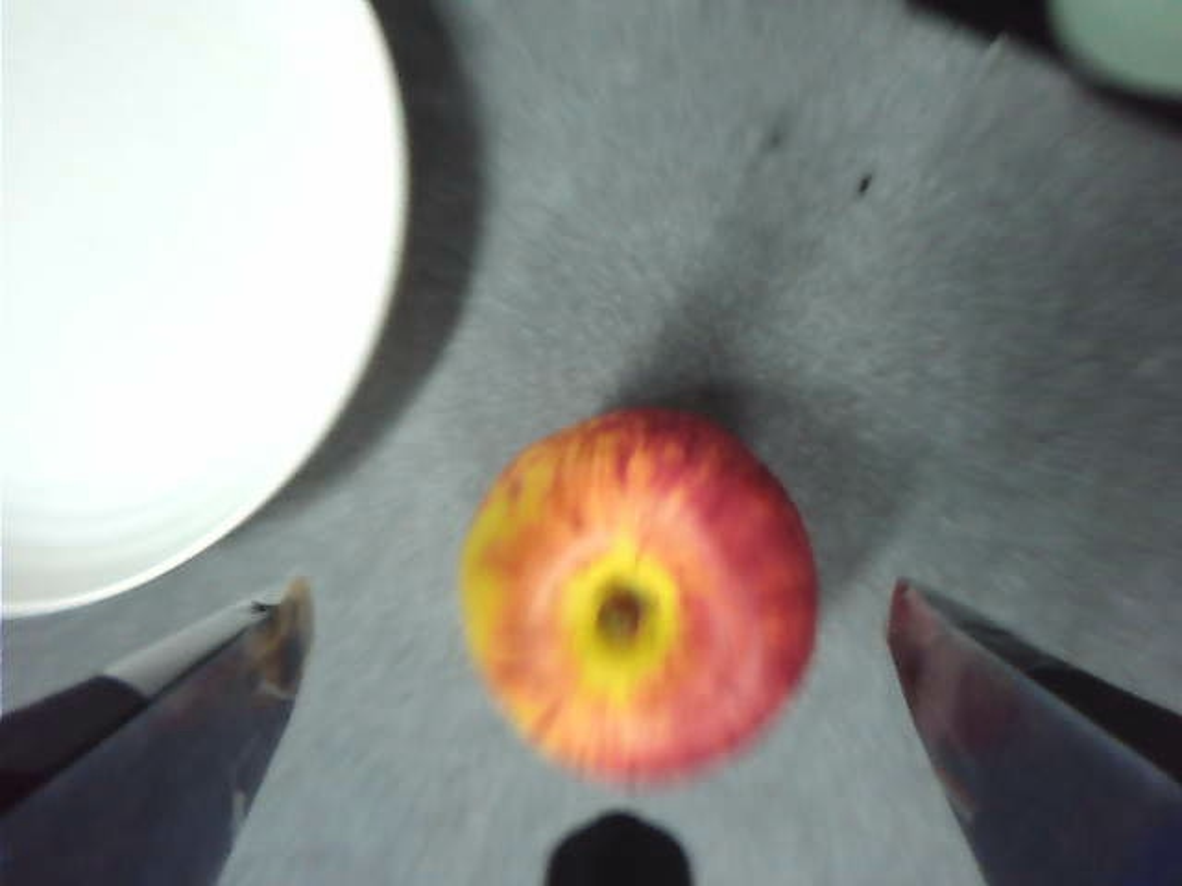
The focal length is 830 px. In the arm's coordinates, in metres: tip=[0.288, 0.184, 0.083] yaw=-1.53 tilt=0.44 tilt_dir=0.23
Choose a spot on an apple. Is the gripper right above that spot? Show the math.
Apple: at (638, 591)
Where the gripper would land: (611, 591)
Gap right in the image: about 0.004 m
Gap up in the image: about 0.001 m
Image right, in the arm's axes = (cos(yaw), sin(yaw)) = (cos(-1.53), sin(-1.53)) = (0.041, -0.999)
Image up, in the arm's axes = (-sin(yaw), cos(yaw)) = (0.999, 0.041)
Move = gap right * image right + gap up * image up = 0.004 * (0.041, -0.999) + 0.001 * (0.999, 0.041) = (0.001, -0.004) m
Goal = tip + move = (0.288, 0.184) + (0.001, -0.004) = (0.289, 0.180) m
Distance to move = sqrt(0.001^2 + (-0.004)^2) = 0.004 m
Lined up (within 0.02 m)? 0.004 < 0.02, so yes
